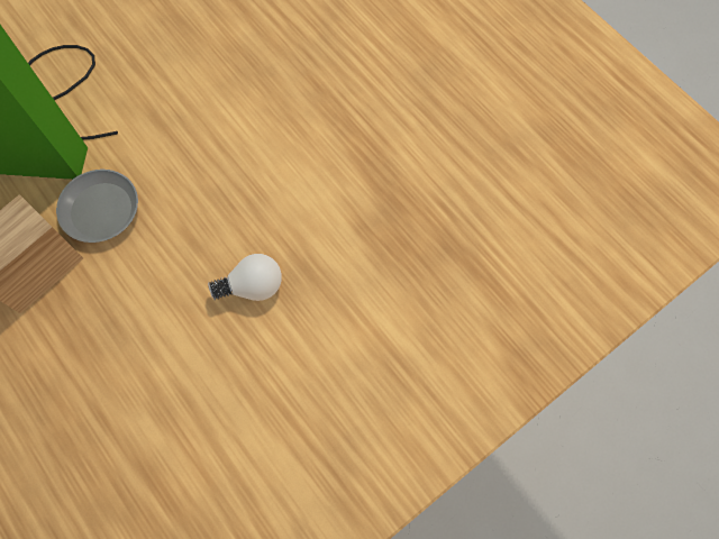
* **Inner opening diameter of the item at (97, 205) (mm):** 66
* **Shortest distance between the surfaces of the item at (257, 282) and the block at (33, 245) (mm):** 115
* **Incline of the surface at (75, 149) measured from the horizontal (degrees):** 90
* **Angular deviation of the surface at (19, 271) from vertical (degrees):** 0
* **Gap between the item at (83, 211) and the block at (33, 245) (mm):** 4
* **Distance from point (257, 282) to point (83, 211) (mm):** 178
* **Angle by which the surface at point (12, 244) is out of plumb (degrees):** 90
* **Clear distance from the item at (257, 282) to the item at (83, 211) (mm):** 90
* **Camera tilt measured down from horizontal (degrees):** 69
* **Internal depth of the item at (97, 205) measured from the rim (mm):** 10
